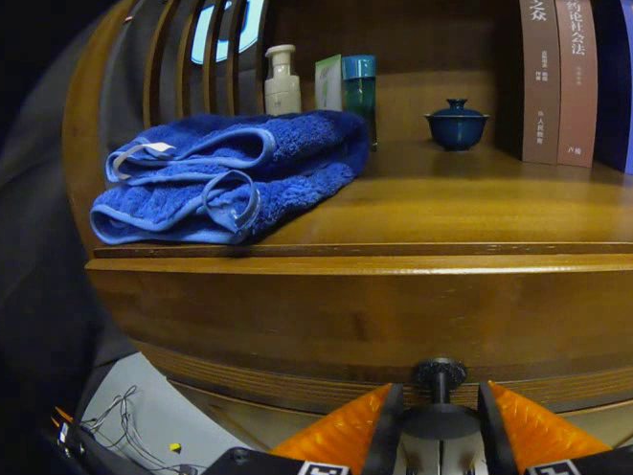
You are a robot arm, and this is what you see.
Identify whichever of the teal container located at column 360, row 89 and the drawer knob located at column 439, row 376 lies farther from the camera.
the teal container
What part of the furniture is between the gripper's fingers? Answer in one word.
Knob
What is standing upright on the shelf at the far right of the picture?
It is a group of books with their spines facing out.
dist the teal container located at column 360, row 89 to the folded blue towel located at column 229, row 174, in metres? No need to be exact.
0.25 meters
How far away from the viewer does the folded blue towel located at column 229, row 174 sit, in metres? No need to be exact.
0.14 meters
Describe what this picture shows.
A gripper with orange fingers is at a dark round knob on the front of a wooden cabinet, below a shelf holding a folded blue towel, bottles, a lidded bowl and books.
